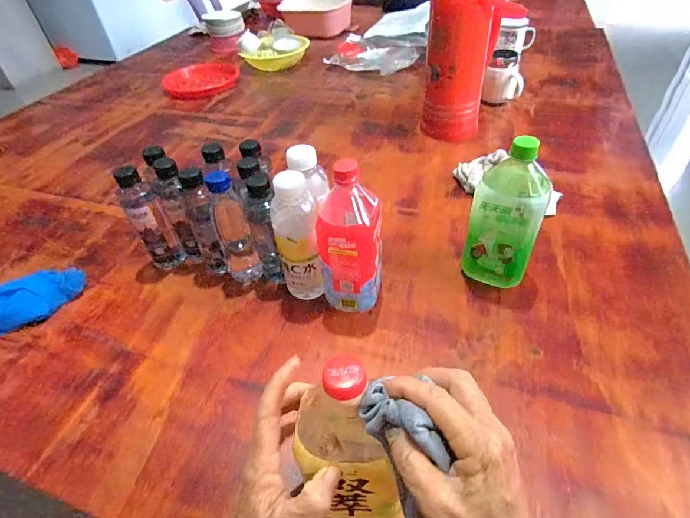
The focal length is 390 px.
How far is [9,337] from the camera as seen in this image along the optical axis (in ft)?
1.929

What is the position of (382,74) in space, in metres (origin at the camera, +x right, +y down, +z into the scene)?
(0.114, -0.560, 1.193)

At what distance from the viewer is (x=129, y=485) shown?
1.391 feet

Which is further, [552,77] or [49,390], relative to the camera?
[552,77]

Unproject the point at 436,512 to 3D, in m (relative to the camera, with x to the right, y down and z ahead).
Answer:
(0.051, 0.141, 0.219)

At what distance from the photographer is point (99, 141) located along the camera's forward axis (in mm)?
1073

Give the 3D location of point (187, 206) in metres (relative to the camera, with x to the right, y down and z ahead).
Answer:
(-0.234, -0.079, 0.586)

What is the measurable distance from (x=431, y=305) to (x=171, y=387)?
0.368 meters

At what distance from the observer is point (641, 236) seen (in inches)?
25.28

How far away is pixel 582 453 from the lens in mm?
416

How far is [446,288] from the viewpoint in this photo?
59.3cm

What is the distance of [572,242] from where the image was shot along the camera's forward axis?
25.34 inches

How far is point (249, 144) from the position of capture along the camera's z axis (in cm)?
60.8

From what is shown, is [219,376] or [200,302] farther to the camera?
[200,302]

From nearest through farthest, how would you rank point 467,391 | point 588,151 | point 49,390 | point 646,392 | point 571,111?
point 467,391 < point 646,392 < point 49,390 < point 588,151 < point 571,111

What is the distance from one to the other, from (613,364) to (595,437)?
0.105 meters

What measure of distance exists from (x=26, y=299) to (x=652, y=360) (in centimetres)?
88.4

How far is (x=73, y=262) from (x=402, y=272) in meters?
0.586

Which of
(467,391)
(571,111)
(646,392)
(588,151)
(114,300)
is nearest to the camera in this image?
(467,391)

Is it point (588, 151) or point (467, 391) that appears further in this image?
point (588, 151)

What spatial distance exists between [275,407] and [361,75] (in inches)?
45.16

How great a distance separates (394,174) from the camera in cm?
82.3

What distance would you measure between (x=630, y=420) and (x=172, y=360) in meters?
0.561
